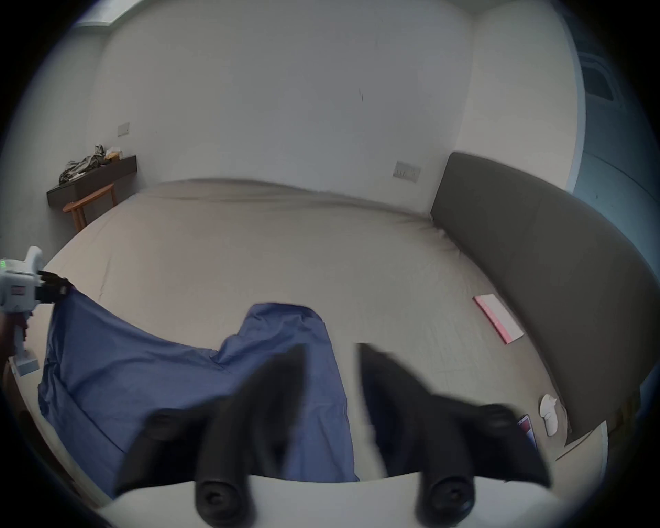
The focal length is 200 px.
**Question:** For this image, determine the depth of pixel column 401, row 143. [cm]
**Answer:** 100.3

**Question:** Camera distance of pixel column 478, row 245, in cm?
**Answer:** 77.1

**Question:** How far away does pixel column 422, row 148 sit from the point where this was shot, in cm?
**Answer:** 101.6

